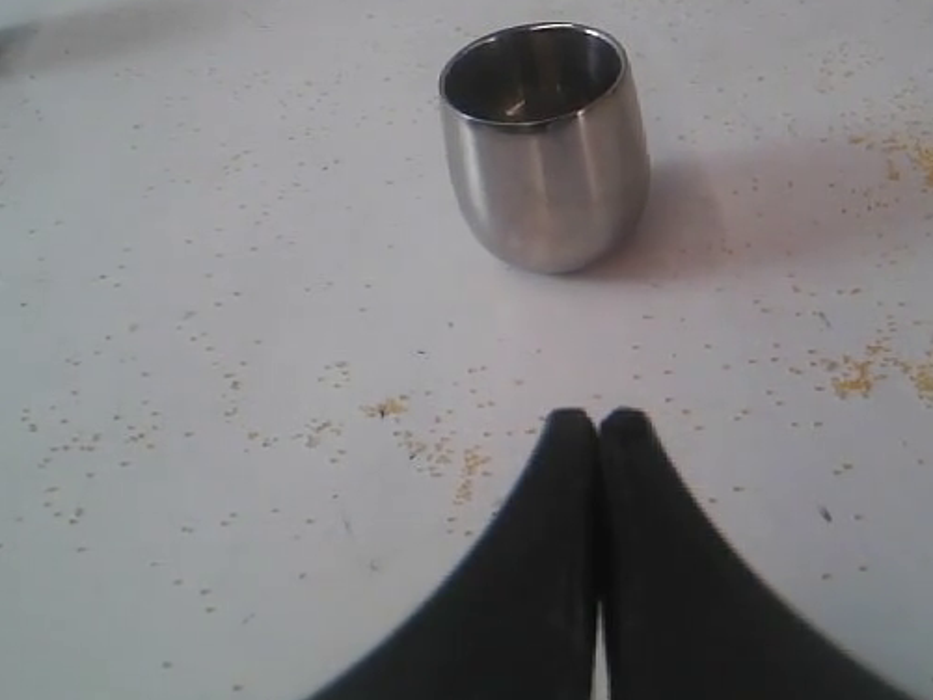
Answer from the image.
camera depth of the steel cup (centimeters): 30.4
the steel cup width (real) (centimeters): 7.3
